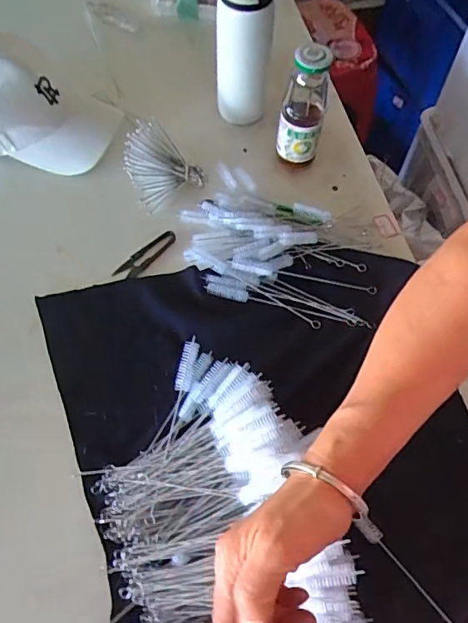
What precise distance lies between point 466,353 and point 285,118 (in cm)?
45.0

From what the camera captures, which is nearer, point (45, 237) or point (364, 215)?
point (364, 215)

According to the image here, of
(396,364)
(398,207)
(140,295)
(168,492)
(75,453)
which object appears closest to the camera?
(396,364)

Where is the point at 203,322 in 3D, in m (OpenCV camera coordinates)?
(-0.039, 0.015, 0.613)

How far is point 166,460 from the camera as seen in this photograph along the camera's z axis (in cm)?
49.4

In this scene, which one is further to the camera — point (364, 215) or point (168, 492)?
point (364, 215)

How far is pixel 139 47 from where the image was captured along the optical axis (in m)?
0.970

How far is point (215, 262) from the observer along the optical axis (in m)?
0.639

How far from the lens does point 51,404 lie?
22.20 inches

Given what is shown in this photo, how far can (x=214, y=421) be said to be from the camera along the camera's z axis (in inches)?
18.71

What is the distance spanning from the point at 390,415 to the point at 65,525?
0.378 m

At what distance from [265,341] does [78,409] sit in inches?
9.44

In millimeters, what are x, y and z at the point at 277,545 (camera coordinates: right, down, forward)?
(23, 125, 251)

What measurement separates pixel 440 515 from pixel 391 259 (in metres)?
0.320

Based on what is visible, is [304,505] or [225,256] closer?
[304,505]

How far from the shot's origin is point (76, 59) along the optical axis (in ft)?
2.717

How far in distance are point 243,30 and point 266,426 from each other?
531 millimetres

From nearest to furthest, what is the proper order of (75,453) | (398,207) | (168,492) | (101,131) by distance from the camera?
(168,492) → (75,453) → (101,131) → (398,207)

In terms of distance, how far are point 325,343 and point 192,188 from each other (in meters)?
0.297

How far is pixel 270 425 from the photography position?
0.435 meters

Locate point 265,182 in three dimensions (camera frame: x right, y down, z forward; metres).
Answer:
(0.045, -0.181, 0.700)

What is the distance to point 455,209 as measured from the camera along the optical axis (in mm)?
972

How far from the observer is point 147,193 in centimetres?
69.3
